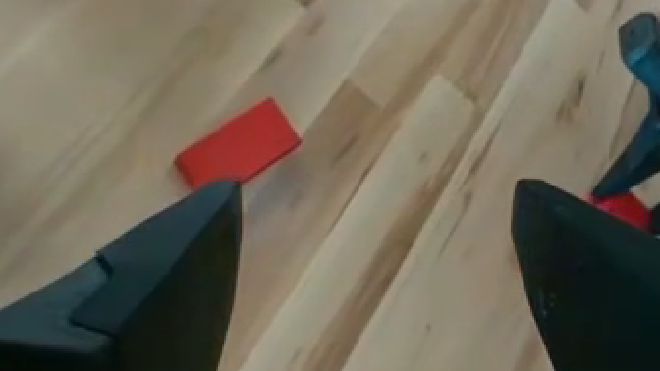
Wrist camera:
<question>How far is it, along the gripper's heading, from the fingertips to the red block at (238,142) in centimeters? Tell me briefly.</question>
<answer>Still 20.6cm.</answer>
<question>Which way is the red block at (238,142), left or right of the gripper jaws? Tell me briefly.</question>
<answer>The red block at (238,142)? left.</answer>
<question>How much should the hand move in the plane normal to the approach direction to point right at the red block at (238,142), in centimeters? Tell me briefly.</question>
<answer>It's 5.8cm to the left and 7.8cm down.</answer>
